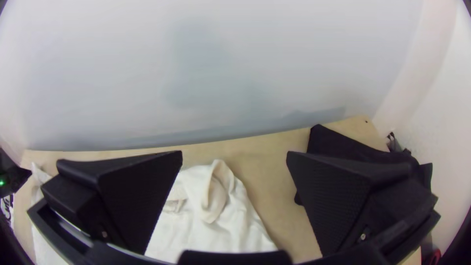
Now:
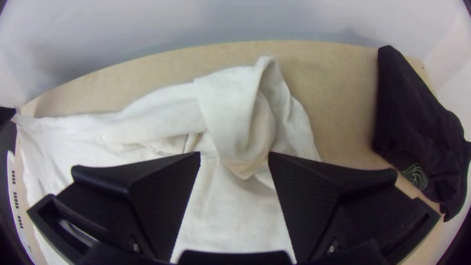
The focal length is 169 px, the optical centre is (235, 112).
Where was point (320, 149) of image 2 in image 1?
[256, 206]
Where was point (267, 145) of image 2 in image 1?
[219, 205]
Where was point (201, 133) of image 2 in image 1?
[185, 200]
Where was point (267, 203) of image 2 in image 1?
[223, 236]
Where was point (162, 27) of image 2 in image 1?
[156, 126]
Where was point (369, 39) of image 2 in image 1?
[315, 113]
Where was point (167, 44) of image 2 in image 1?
[160, 136]
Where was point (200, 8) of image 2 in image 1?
[181, 115]
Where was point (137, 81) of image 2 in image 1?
hidden
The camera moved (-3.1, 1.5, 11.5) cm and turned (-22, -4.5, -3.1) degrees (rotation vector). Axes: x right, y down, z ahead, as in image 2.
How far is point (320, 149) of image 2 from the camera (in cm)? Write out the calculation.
Same point in image 1: (256, 206)
Lens distortion: too large to triangulate
Estimated depth: about 13.2 cm
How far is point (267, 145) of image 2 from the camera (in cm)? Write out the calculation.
Same point in image 1: (219, 205)
Lens distortion: too large to triangulate
Estimated depth: about 11.7 cm
